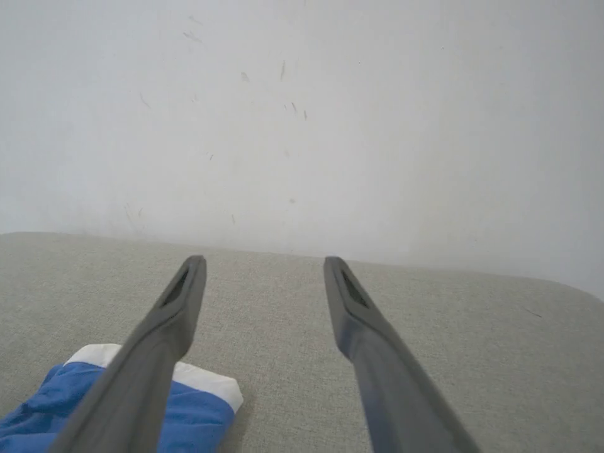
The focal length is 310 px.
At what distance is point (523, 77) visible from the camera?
0.435 m

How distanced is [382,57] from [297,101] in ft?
0.436

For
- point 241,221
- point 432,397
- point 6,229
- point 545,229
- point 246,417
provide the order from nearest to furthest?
point 432,397 < point 246,417 < point 545,229 < point 241,221 < point 6,229

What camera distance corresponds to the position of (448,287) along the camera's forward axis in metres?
0.403

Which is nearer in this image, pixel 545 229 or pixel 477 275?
pixel 477 275

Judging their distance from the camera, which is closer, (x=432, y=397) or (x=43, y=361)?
(x=432, y=397)

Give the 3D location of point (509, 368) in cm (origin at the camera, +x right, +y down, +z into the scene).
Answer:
(18.7, 12.8, 28.4)

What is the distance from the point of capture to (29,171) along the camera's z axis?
0.684 meters

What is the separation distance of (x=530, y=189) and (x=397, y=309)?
0.301 m

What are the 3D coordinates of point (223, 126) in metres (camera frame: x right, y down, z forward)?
(-0.139, -0.176, 0.541)

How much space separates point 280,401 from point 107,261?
0.367m

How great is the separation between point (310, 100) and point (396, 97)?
0.124m

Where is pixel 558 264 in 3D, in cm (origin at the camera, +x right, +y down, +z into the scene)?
(40.9, 6.2, 52.3)

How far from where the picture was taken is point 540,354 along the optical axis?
0.991 feet

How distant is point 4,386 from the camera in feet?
0.792

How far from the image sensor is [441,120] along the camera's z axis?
0.474m

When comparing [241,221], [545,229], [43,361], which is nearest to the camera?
[43,361]

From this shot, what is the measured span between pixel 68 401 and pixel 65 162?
65.4 cm

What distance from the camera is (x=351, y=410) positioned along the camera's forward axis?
0.238m

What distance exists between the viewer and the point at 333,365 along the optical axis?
27.6 cm

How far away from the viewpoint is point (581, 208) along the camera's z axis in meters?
0.484

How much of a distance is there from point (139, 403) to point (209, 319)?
0.943 ft

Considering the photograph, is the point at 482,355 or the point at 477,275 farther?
the point at 477,275
